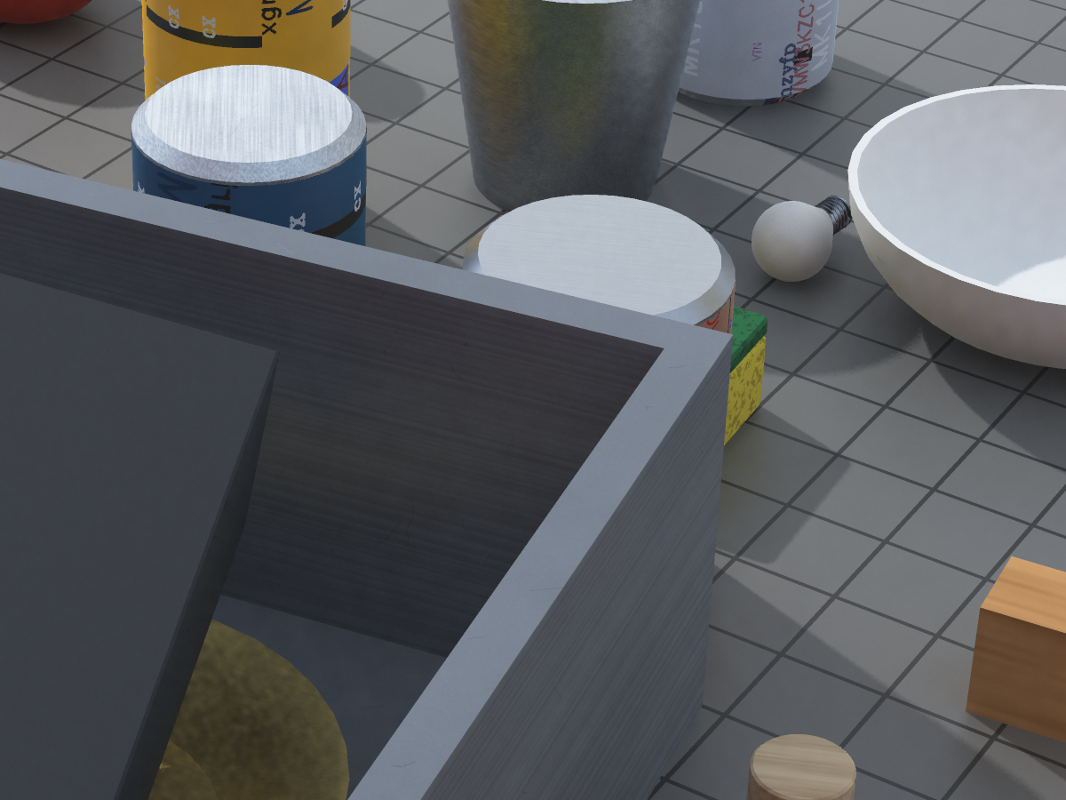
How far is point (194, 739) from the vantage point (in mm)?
844

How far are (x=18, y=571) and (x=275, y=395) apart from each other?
0.14 m

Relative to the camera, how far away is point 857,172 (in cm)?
104.1

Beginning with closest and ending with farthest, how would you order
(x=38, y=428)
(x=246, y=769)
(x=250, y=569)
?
(x=38, y=428)
(x=246, y=769)
(x=250, y=569)

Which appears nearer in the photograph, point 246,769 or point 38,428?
point 38,428

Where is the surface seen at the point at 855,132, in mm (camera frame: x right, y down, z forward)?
(117, -97, 1158)

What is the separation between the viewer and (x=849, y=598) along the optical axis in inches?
36.27

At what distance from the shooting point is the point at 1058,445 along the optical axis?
39.04 inches

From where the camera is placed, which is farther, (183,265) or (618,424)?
(183,265)

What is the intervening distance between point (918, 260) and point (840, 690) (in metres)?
0.17

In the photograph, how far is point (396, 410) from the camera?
0.85 m

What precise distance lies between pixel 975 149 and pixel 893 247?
0.11 m

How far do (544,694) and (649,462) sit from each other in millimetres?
70

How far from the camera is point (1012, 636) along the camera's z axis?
0.86 metres

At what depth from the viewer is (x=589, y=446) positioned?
830mm

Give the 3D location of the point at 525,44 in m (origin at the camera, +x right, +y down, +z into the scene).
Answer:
(-0.002, -0.117, 1.050)

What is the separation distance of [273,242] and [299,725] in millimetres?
127

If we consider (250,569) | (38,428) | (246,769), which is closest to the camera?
(38,428)

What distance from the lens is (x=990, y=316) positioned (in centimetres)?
98.6

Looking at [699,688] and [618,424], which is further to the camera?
[699,688]

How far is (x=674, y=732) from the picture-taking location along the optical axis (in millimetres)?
855

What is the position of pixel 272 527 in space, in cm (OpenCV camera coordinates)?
(-7.2, 3.5, 88.7)

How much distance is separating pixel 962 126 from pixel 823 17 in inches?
3.66
